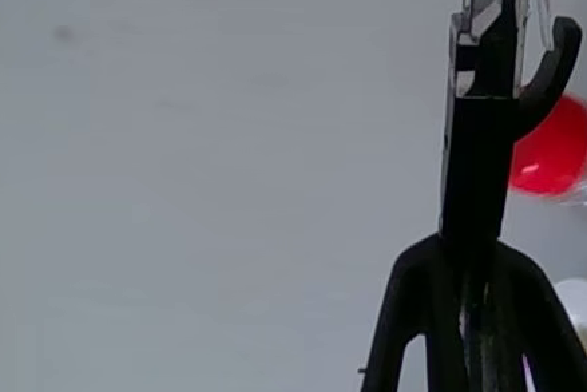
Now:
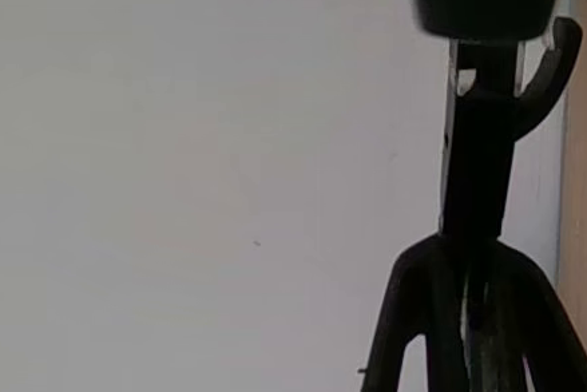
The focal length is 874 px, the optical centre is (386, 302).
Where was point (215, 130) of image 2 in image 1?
out of view
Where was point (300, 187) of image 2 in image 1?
out of view
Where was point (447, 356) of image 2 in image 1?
on the gripper
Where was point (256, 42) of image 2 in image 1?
out of view
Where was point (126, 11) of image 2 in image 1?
out of view
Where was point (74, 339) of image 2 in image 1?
out of view
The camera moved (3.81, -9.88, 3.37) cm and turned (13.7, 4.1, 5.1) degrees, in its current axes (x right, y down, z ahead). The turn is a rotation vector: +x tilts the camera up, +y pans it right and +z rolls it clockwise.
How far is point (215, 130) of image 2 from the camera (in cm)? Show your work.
Match in image 1: out of view, so can't triangulate
Estimated depth ~ 44.8 cm
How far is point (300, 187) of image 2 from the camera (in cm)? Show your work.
Match in image 1: out of view, so can't triangulate
Estimated depth ~ 46.3 cm
